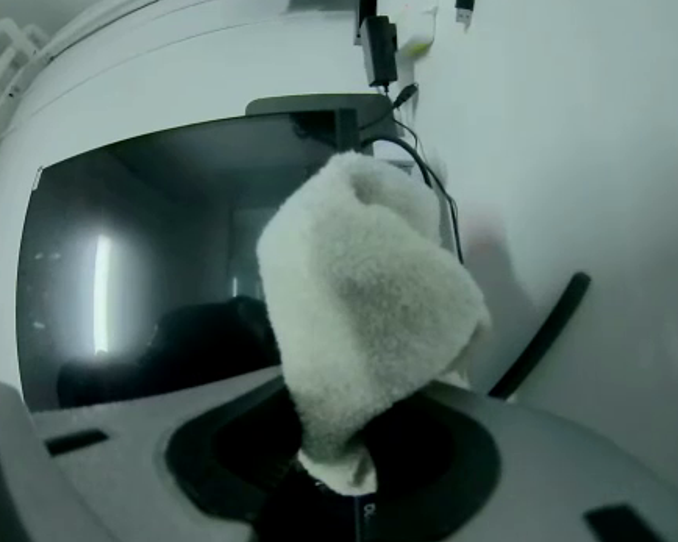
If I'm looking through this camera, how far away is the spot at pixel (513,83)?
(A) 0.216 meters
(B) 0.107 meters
B
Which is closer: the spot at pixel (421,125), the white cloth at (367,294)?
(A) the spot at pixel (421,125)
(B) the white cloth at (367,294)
B
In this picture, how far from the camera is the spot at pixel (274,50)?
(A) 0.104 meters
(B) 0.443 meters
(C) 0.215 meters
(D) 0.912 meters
B
